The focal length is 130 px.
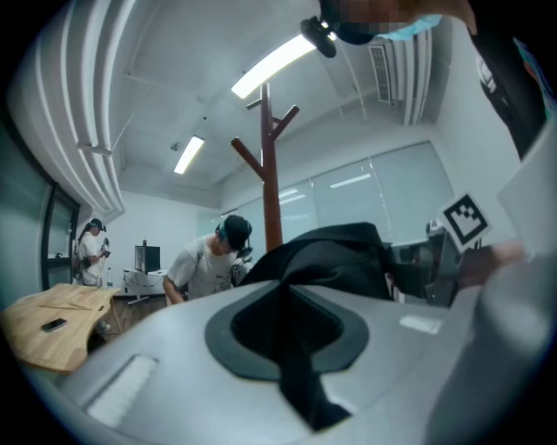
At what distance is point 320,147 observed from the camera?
2481 mm

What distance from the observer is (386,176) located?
1741 mm

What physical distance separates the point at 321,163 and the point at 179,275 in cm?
273.4

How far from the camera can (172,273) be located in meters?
0.706

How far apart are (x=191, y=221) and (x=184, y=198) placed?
0.740 metres

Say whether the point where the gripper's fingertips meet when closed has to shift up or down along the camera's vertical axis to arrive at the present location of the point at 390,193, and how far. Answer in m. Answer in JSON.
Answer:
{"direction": "up", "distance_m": 0.471}

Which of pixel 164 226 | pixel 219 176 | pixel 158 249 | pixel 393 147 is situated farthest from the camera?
pixel 219 176

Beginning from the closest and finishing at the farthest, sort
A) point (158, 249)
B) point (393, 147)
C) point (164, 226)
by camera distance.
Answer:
point (393, 147), point (158, 249), point (164, 226)

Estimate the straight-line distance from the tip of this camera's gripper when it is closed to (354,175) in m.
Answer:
2.495

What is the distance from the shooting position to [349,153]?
2128mm

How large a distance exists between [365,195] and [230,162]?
3.334 meters

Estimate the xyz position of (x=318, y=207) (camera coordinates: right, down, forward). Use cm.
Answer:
(72.2, -23.3, 239.9)

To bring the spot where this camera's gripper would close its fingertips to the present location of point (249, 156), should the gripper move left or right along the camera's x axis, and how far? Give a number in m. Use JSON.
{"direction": "left", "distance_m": 0.065}

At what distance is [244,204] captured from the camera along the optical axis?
12.074 ft

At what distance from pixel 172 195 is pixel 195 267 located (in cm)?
367.7

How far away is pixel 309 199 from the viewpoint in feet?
8.279

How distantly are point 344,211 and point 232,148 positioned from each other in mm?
2833

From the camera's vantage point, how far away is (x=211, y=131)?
2257 millimetres

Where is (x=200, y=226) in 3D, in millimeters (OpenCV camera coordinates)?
(-2493, 214, 3777)

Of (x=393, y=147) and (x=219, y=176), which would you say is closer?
(x=393, y=147)

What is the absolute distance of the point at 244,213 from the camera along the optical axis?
11.936 feet

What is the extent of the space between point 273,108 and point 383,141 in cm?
205.3

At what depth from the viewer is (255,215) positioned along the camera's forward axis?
3357mm

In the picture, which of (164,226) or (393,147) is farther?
(164,226)

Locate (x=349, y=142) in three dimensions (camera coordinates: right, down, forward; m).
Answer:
(1.335, -1.474, 2.131)

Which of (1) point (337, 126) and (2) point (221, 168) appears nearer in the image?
(1) point (337, 126)

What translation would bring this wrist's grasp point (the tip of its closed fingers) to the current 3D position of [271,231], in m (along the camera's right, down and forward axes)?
(-0.023, -0.032, 0.122)
